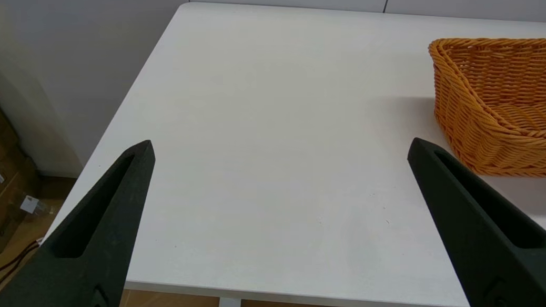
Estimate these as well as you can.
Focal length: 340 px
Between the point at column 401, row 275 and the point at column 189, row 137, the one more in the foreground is the point at column 401, row 275.
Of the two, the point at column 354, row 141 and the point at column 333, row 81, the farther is the point at column 333, row 81.
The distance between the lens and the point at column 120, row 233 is 0.083 meters.
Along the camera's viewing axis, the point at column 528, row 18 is 0.720 meters out.
